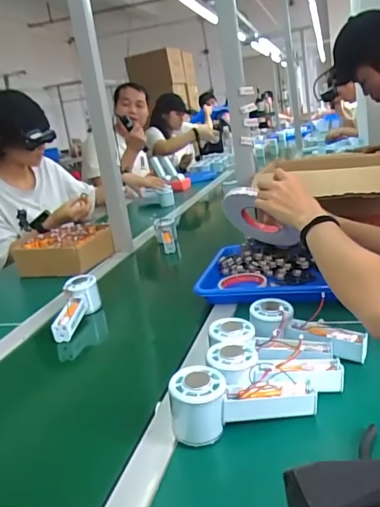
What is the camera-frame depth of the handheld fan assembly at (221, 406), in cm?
47.3
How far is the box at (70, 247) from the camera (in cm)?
112.0
